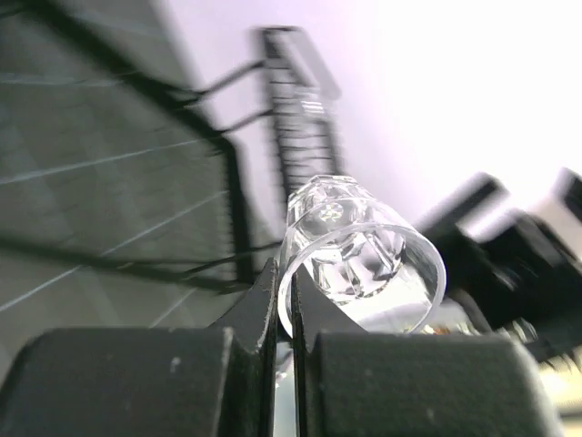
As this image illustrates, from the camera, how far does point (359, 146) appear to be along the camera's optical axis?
0.769m

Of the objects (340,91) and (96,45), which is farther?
(340,91)

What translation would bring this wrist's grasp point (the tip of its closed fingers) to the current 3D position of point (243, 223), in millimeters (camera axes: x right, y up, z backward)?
(-82, 13, -482)

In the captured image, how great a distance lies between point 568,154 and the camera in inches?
26.73

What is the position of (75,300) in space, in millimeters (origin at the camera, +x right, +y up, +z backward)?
(-232, -86, -380)

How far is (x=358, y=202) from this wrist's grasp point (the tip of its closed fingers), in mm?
42

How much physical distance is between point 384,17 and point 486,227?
0.539m

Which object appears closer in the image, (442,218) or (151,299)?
(442,218)

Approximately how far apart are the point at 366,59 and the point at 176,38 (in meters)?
0.416

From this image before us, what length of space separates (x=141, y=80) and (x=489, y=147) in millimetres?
647

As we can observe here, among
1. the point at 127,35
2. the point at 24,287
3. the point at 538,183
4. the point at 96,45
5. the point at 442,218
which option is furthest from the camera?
the point at 538,183

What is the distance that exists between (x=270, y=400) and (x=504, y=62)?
2.561ft

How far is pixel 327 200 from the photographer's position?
0.162 meters

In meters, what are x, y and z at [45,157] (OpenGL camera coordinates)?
(-0.283, 0.073, -0.405)

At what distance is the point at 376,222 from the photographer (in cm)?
13.5

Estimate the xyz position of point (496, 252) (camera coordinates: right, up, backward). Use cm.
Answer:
(17.0, -2.7, -29.4)

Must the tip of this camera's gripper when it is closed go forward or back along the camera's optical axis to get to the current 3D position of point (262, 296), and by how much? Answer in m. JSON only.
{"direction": "back", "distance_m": 0.050}

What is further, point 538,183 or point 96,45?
point 538,183

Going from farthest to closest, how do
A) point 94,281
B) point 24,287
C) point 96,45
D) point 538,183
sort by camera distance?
point 538,183, point 96,45, point 94,281, point 24,287

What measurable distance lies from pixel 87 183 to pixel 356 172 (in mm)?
532

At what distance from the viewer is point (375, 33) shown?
0.687 metres

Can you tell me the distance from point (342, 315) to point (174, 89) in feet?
1.763

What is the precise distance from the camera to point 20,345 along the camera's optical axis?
0.320 metres

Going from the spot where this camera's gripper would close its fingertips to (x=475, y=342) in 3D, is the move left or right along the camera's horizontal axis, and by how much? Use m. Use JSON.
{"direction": "right", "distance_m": 0.021}

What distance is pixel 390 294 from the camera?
0.156 metres

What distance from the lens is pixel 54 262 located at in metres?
0.372

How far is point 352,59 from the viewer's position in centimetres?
71.3
